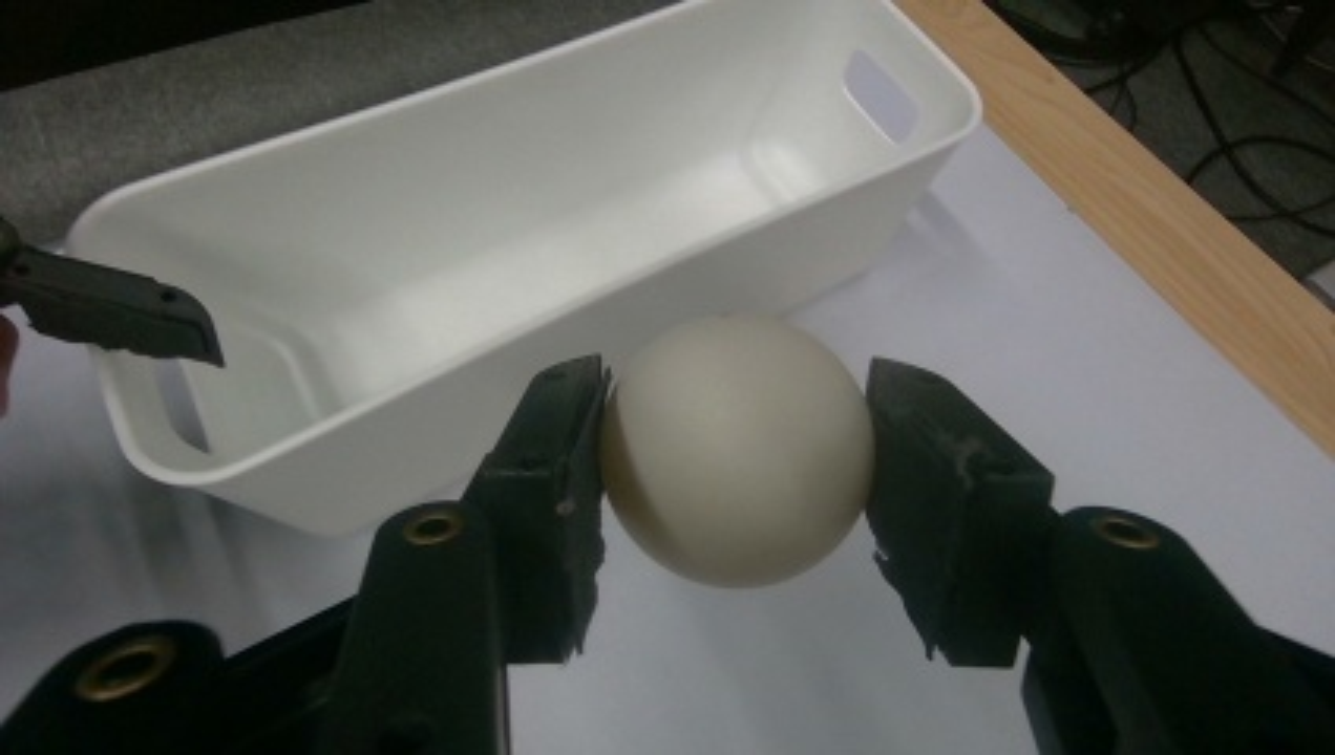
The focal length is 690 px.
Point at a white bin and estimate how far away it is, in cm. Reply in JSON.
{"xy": [656, 180], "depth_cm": 32.3}
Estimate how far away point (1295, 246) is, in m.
1.157
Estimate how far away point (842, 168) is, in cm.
30.7
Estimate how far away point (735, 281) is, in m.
0.234
